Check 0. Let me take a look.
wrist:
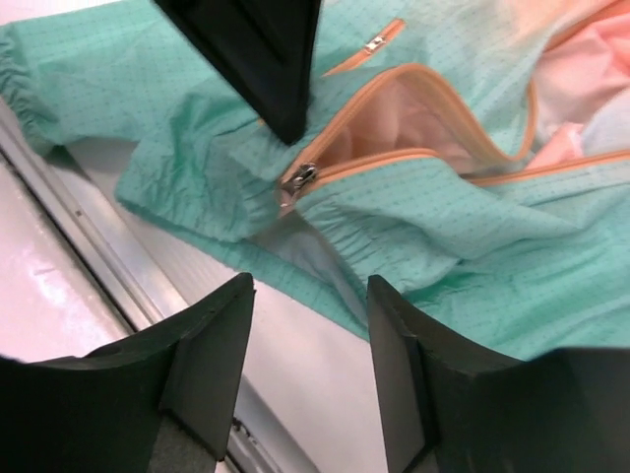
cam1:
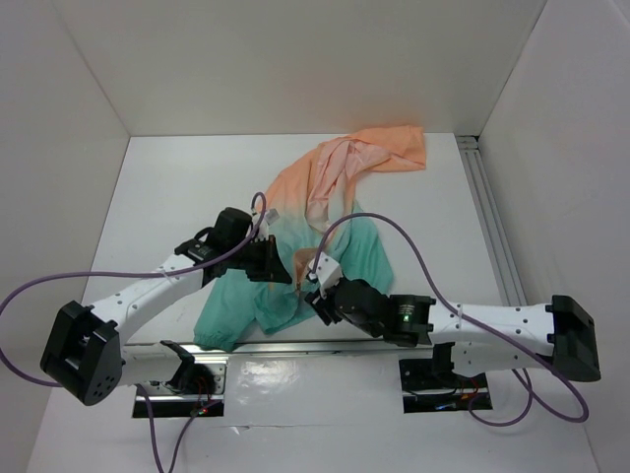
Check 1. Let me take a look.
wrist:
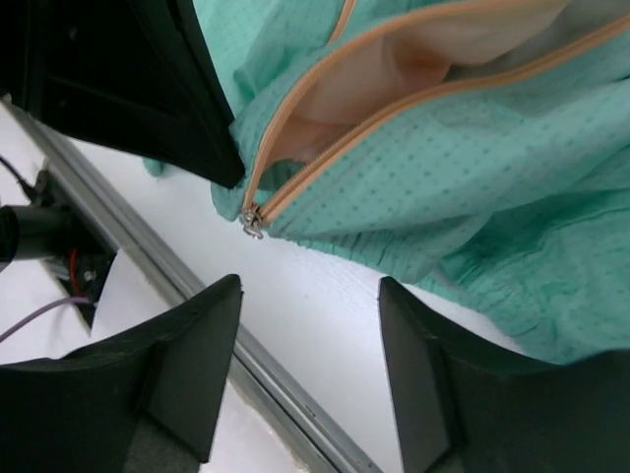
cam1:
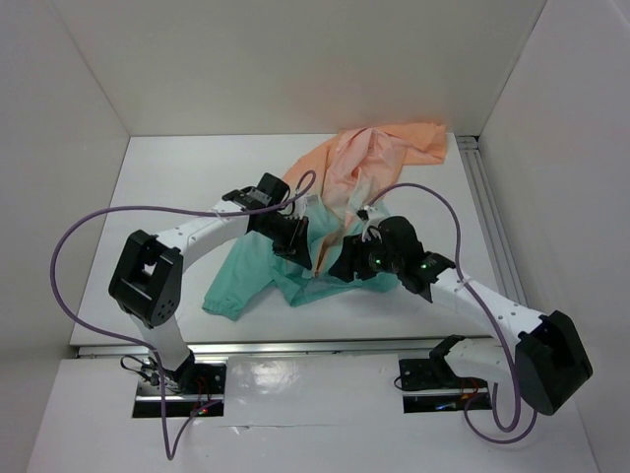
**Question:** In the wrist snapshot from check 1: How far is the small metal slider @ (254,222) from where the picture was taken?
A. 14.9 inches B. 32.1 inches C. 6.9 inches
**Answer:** C

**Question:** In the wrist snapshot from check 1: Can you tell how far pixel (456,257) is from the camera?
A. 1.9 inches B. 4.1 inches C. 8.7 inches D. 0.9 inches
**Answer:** C

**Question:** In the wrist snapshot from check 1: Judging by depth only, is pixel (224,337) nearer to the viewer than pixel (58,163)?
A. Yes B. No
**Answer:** A

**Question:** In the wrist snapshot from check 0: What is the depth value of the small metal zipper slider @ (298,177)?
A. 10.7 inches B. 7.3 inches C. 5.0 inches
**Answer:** B

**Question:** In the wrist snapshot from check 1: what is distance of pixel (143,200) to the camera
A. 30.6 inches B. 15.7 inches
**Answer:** B

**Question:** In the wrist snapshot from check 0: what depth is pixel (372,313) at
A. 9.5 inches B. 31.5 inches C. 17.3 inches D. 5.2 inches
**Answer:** D

